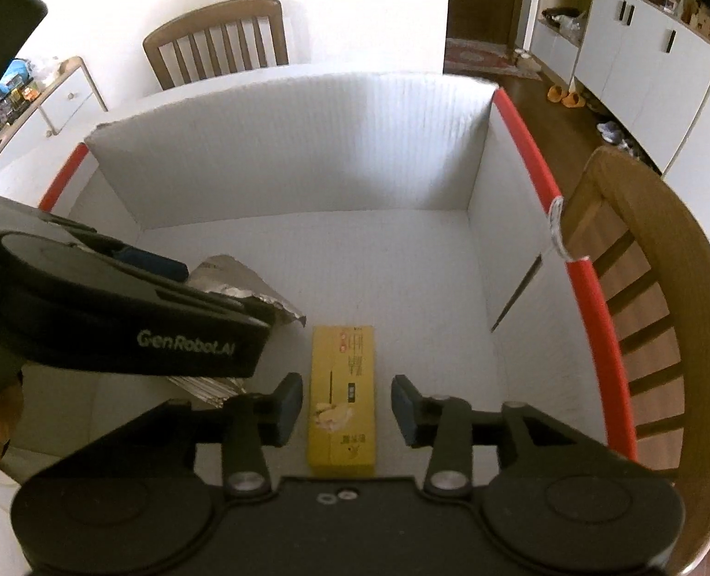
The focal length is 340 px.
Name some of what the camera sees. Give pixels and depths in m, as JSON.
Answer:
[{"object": "box", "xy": [310, 140], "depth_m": 0.201}]

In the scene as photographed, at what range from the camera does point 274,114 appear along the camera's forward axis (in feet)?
0.60

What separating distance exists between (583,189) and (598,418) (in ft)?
1.20

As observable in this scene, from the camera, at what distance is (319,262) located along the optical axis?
231mm

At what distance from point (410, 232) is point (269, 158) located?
4.31 inches

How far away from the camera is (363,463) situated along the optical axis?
136mm

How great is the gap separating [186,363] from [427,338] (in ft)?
0.47

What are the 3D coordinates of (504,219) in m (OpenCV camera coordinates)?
(0.081, -0.038, 0.172)

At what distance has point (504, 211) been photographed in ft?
0.56

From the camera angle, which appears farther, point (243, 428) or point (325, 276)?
point (325, 276)

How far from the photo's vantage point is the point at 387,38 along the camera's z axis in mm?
931

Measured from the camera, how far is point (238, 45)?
85.7cm

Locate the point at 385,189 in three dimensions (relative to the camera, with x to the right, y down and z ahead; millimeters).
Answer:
(22, -70, 236)

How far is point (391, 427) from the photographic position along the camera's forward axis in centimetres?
17.5

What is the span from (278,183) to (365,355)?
0.14 meters

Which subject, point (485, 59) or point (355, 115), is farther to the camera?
point (485, 59)

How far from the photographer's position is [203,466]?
0.500 ft

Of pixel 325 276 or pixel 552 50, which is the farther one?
pixel 552 50
